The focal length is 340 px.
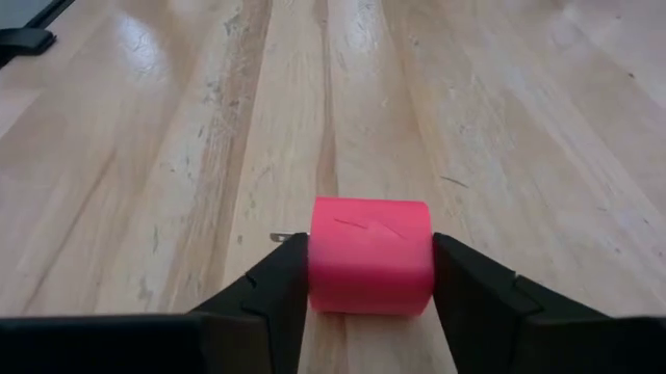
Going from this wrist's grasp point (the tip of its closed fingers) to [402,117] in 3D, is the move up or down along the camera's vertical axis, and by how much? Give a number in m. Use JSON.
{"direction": "up", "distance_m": 0.055}

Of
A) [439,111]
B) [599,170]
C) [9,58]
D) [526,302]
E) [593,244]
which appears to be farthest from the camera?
[9,58]

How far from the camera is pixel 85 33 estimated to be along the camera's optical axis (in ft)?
0.772

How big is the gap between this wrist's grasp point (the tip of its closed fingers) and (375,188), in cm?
4.1

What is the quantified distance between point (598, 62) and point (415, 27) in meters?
0.111

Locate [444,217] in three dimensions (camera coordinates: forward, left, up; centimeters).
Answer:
(13.5, -4.4, -1.1)

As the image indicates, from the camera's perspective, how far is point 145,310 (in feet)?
0.380

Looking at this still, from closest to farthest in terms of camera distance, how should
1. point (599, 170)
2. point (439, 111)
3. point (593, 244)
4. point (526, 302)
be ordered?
point (526, 302) < point (593, 244) < point (599, 170) < point (439, 111)

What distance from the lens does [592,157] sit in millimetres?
150

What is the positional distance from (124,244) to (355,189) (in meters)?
0.096

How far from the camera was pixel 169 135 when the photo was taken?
0.169 metres

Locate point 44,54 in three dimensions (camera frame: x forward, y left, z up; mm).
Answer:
(220, 191, 89)

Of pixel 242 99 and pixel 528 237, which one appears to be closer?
pixel 528 237

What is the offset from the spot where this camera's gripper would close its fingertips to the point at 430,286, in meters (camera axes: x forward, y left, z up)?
(-0.015, -0.016, -0.009)

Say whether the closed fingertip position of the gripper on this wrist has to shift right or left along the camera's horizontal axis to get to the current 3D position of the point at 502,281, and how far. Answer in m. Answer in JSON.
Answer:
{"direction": "right", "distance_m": 0.025}

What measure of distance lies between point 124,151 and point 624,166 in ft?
0.756

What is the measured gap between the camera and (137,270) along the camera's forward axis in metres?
0.125

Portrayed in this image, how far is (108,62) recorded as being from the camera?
0.212 meters

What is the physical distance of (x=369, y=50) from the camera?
21.3 cm

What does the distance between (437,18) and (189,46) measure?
0.562 feet

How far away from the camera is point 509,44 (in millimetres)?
212

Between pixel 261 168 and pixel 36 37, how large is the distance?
0.202 m

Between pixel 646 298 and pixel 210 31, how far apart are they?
0.881 feet

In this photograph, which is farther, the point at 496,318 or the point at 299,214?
the point at 299,214

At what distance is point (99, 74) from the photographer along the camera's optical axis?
20.4 cm

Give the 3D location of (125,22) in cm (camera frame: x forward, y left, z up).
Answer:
(24.5, 15.4, 12.3)

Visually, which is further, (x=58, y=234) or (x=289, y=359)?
(x=58, y=234)
